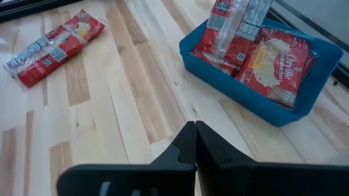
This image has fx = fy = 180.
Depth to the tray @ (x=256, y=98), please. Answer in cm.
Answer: ~29.7 centimetres.
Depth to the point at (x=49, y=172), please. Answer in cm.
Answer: ~30.5 centimetres.
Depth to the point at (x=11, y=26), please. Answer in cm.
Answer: ~55.3 centimetres.
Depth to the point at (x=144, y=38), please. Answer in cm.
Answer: ~47.7 centimetres.
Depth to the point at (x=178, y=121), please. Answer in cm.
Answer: ~34.2 centimetres.
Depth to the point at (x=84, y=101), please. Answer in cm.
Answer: ~37.8 centimetres.
